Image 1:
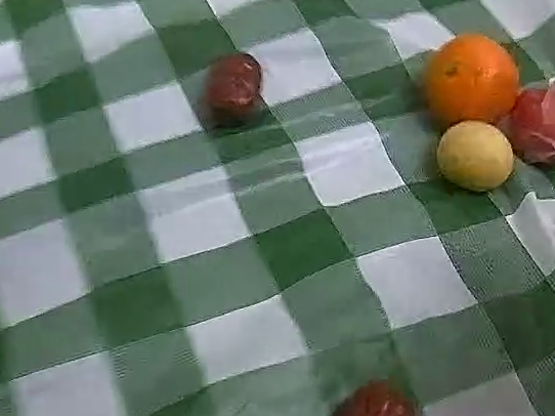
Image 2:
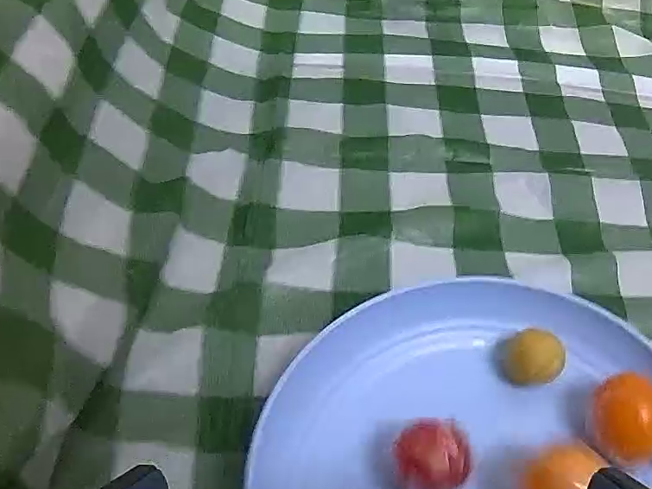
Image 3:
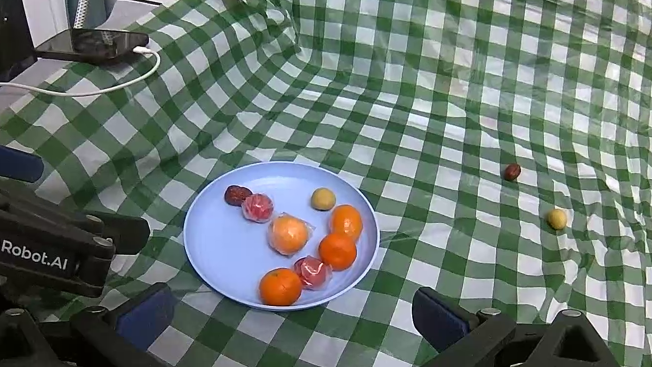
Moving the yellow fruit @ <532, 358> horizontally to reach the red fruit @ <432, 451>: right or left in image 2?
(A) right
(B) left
B
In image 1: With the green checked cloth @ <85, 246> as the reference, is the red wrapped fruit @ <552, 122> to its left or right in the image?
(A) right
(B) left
A
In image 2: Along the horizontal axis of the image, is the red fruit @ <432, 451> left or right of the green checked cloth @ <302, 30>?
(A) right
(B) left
A
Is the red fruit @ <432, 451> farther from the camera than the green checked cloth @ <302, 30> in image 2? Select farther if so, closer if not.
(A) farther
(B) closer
B
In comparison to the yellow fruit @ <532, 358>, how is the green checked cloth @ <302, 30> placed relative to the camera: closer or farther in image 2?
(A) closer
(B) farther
B
